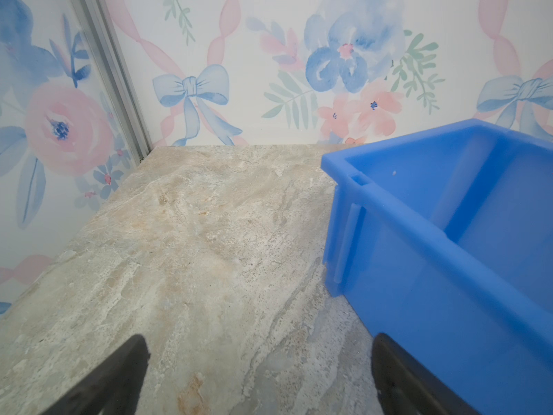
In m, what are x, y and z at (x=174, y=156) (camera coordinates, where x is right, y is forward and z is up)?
(-0.197, 0.434, 0.090)

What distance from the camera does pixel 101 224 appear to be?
294 mm

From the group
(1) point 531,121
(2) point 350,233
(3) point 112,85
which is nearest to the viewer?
(2) point 350,233

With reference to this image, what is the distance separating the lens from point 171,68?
0.403 meters

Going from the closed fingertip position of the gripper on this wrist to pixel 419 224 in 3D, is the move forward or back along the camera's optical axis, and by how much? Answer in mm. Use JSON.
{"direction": "forward", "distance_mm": 22}

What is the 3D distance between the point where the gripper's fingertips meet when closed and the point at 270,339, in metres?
0.102

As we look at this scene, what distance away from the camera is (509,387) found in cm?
9.6

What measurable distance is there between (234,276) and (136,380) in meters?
0.150

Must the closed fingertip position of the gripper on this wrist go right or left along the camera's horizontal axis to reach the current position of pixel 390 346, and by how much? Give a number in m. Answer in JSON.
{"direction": "right", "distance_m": 0.048}

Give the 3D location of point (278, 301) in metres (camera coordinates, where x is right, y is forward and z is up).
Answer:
(0.001, 0.209, -0.080)

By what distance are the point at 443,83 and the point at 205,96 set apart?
1.346ft

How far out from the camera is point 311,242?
10.37 inches

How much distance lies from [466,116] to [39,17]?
2.186ft

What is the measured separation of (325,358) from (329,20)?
0.419 m

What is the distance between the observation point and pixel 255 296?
0.213m

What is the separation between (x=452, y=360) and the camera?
0.119 meters

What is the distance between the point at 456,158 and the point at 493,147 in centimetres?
2.4

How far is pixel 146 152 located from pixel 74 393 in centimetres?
50.2

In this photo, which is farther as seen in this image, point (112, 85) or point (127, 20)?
point (112, 85)

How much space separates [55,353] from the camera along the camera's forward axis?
175mm

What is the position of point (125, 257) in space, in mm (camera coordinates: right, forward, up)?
(-172, 251, -53)

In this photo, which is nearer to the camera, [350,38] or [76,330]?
[76,330]

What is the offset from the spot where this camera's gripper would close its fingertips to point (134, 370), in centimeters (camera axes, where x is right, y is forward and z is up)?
(-4.3, -1.4, -0.2)

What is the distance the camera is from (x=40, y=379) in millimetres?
162

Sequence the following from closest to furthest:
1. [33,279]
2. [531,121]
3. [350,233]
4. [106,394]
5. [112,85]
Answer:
[106,394], [350,233], [33,279], [112,85], [531,121]

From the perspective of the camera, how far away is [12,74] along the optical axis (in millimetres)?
249

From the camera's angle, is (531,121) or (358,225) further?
(531,121)
